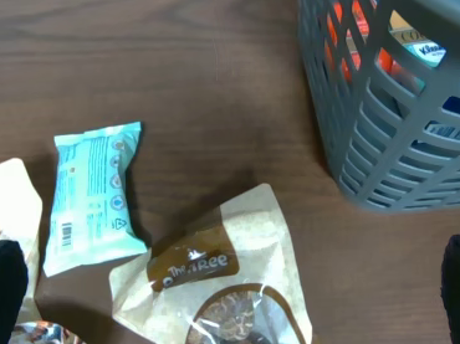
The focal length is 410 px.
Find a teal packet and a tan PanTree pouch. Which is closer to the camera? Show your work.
Teal packet: at (92, 237), depth ≈ 32.7 cm
Tan PanTree pouch: at (208, 291), depth ≈ 28.7 cm
Compare the depths: 28.7 < 32.7
Closer to the camera: tan PanTree pouch
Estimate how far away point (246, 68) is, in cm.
44.4
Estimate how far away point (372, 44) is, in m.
0.18
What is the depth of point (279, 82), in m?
0.43
